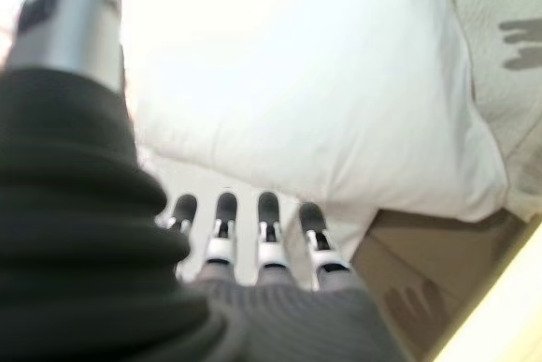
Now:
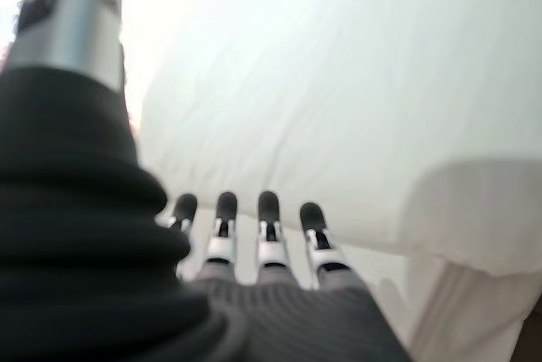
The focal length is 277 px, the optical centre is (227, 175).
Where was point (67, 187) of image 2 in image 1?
on the gripper
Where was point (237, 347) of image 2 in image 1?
on the gripper
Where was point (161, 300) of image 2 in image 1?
on the gripper
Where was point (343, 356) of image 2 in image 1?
on the gripper
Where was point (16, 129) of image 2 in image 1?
on the gripper
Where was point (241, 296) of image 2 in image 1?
on the gripper
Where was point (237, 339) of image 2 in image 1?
on the gripper
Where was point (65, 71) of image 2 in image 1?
on the gripper
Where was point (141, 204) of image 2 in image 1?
on the gripper
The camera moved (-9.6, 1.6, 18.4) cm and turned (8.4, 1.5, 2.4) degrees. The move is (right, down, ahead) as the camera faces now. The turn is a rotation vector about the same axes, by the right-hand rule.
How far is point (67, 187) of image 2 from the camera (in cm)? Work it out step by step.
In image 1: it moves with the camera, so can't triangulate
Depth ≈ 5.2 cm
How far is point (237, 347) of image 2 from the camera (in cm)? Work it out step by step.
In image 1: it moves with the camera, so can't triangulate
Depth ≈ 5.8 cm
